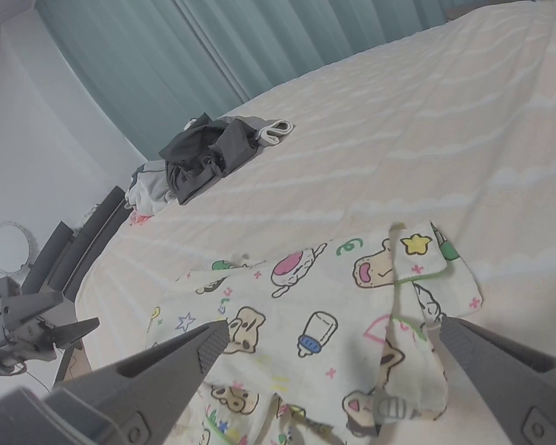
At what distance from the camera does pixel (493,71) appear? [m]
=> 0.185
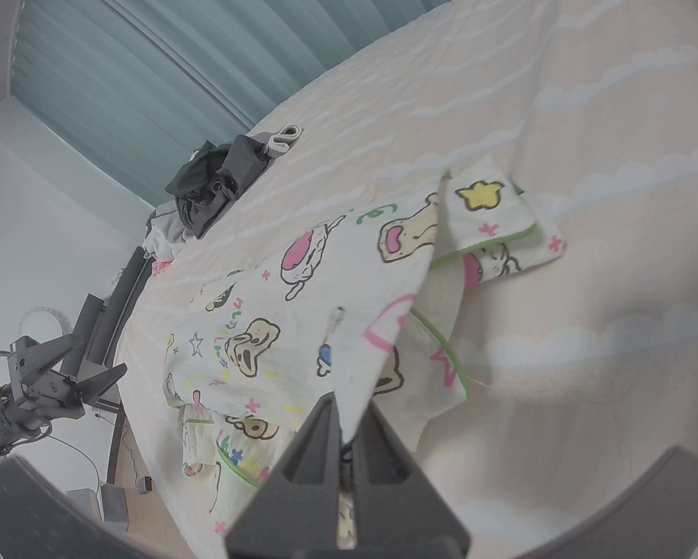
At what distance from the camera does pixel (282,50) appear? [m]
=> 0.926
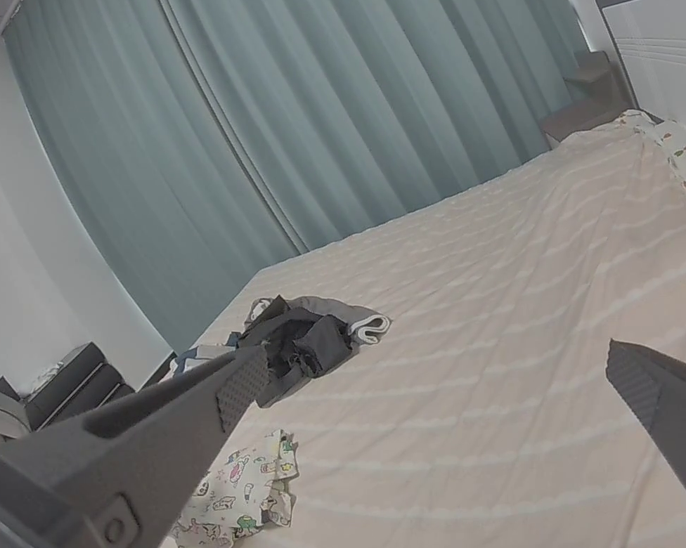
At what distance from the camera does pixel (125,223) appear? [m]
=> 2.403
